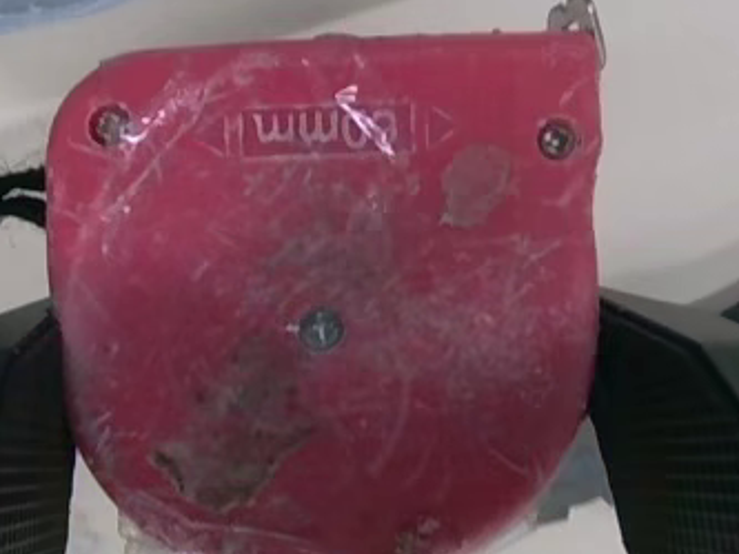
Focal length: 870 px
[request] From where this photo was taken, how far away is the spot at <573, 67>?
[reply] 90 mm
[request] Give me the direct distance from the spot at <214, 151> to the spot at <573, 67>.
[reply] 37 mm
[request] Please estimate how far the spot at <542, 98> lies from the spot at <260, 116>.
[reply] 28 mm
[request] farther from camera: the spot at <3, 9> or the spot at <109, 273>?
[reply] the spot at <3, 9>
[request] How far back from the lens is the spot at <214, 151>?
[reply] 86 mm
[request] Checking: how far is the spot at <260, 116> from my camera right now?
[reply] 86 mm
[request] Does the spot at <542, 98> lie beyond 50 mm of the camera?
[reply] yes
